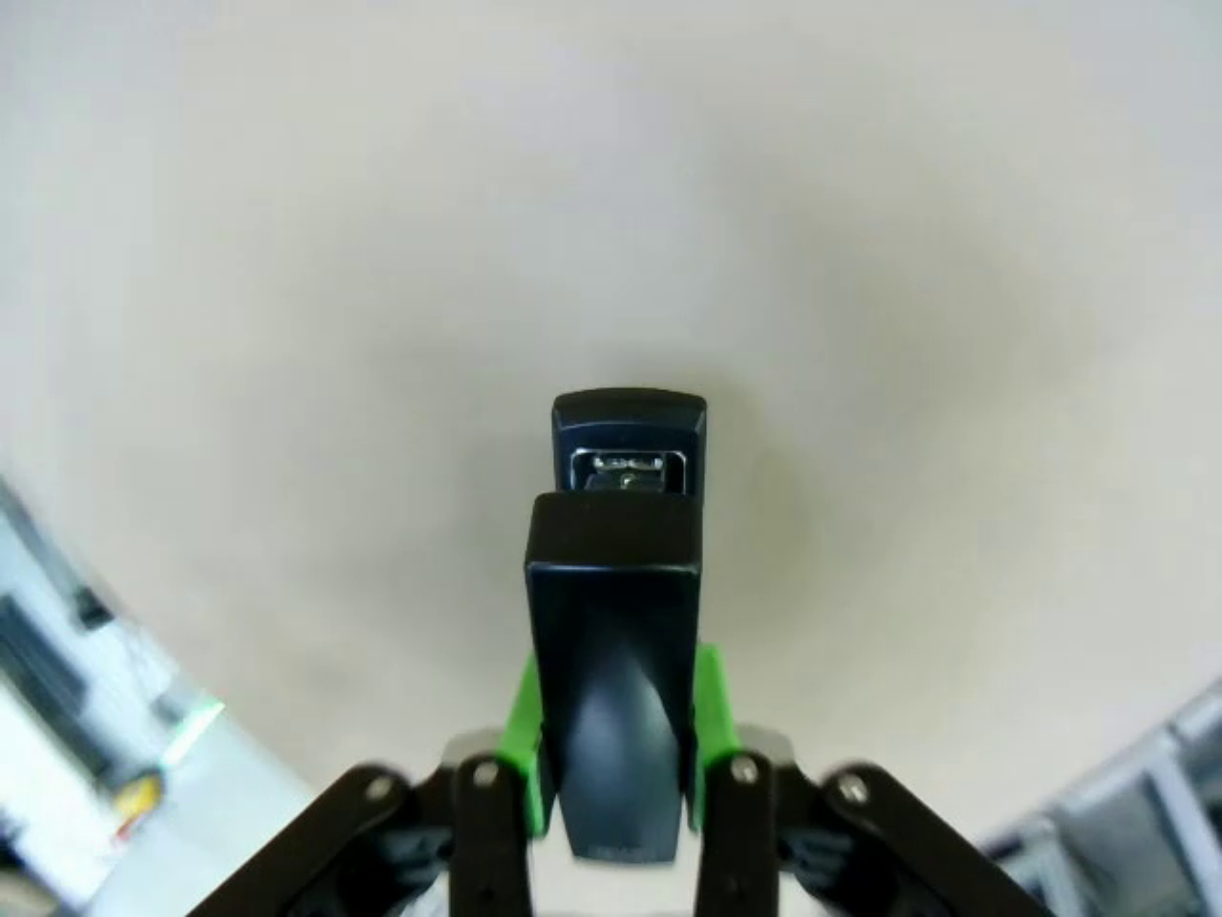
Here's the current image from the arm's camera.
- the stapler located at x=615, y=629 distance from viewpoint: 0.105 m
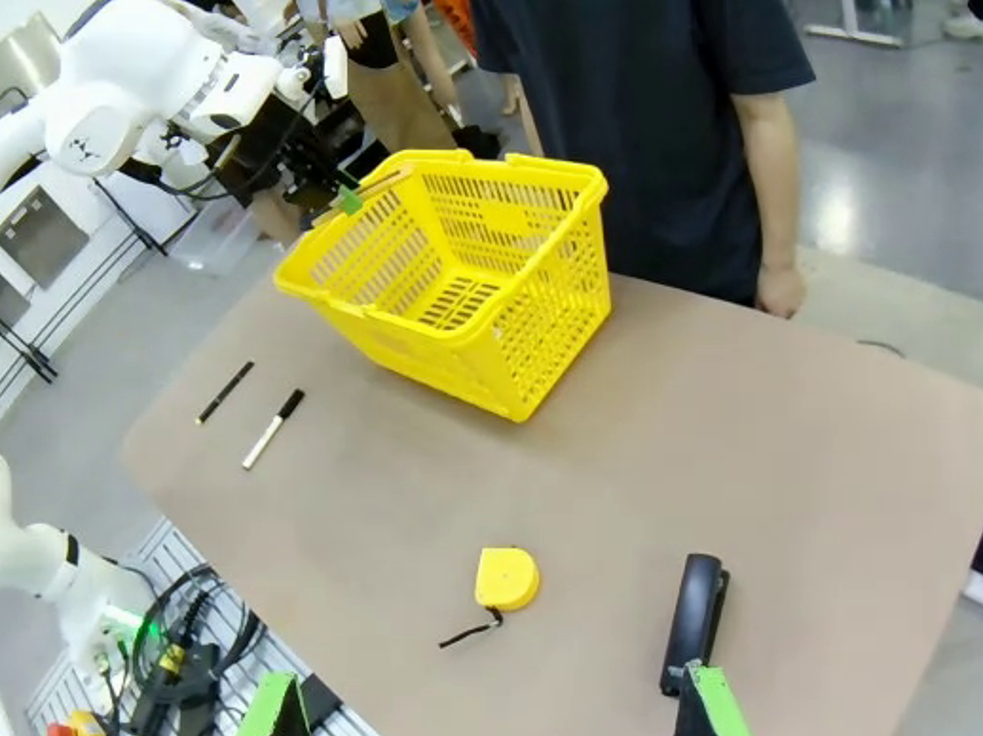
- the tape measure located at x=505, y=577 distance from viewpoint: 0.641 m
